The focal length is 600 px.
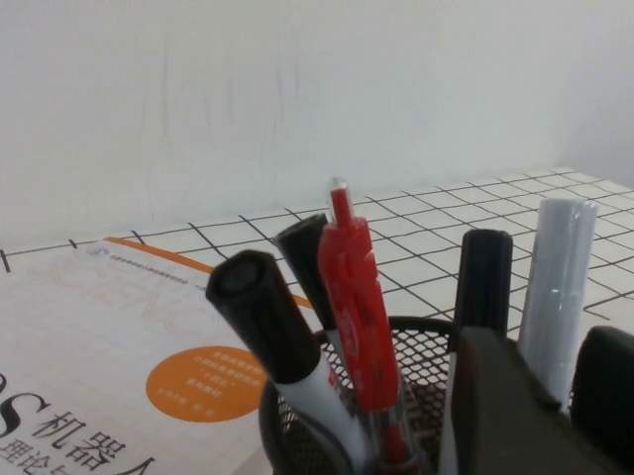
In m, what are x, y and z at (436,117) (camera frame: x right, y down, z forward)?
(0.134, -0.137, 0.642)

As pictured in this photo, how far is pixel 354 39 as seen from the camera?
0.550m

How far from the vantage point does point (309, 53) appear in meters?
0.532

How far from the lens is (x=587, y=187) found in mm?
700

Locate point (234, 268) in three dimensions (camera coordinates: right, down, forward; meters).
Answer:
(-0.016, 0.005, 0.129)

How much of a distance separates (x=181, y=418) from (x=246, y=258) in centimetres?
11.8

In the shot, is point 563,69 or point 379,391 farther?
point 563,69

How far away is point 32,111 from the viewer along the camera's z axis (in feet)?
1.407

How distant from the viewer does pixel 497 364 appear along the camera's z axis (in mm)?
94

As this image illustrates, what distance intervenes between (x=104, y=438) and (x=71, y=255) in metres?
0.169

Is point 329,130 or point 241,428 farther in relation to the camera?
point 329,130

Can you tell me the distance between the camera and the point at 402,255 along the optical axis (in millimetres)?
487

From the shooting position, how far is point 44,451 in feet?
0.668

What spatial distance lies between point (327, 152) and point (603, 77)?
421 mm

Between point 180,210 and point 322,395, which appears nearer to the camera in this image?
point 322,395

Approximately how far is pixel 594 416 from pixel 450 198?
0.538 metres

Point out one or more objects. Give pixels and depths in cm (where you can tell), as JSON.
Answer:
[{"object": "pen holder", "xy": [416, 357]}, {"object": "wall", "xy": [298, 99], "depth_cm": 54.5}]

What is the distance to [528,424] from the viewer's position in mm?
76
